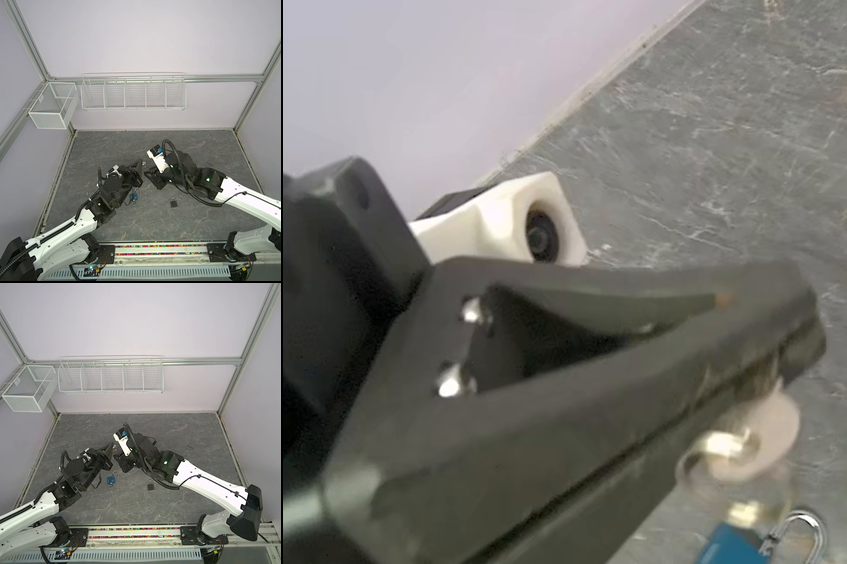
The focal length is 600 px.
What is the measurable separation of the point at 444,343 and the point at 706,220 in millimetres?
419

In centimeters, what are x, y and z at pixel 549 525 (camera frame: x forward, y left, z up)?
(9.5, 0.2, -3.6)

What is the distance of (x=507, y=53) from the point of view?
0.647 metres

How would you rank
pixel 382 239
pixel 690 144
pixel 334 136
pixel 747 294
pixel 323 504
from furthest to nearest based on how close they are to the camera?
pixel 334 136 > pixel 690 144 > pixel 382 239 > pixel 747 294 > pixel 323 504

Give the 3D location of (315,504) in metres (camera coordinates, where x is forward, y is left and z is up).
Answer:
(0.084, 0.031, -0.027)

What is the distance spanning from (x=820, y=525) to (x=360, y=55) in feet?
1.718

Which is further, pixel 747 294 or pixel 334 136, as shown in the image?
pixel 334 136

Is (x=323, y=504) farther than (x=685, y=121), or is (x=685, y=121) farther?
(x=685, y=121)

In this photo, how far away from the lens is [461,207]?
184 mm

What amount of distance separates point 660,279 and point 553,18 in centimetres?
59.1

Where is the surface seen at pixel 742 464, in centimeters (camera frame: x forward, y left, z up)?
(9.9, -3.1, -3.0)

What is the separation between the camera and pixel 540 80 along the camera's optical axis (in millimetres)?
677

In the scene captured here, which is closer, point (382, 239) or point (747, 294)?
point (747, 294)

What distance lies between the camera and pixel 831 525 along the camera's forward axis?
333mm

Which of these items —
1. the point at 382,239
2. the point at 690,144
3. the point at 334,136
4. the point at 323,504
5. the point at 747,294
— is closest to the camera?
the point at 323,504

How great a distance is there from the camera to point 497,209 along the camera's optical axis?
184mm

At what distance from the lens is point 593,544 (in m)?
0.098

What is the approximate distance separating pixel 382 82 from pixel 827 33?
1.389 feet

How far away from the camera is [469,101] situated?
0.651m

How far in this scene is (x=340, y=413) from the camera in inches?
3.96

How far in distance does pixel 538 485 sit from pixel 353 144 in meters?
0.576

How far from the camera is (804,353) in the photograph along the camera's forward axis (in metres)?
0.104
